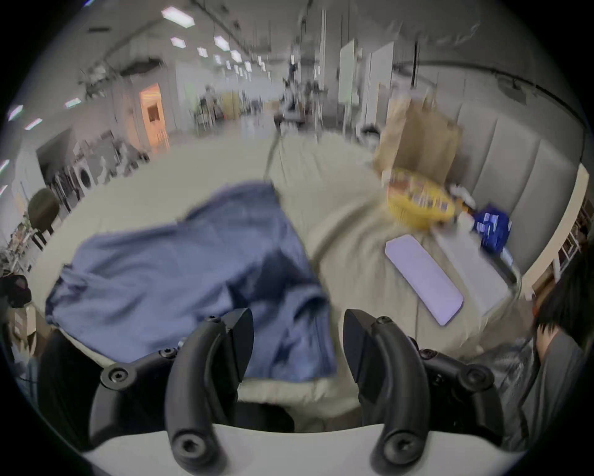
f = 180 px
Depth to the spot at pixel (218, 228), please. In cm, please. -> about 31.0 cm
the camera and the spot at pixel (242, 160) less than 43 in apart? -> yes
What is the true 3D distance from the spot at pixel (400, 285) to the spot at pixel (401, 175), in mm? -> about 290 mm
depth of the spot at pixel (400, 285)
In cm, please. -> about 22.4 cm
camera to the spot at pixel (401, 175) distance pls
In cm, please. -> about 37.2 cm
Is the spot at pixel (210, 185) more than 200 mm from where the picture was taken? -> yes
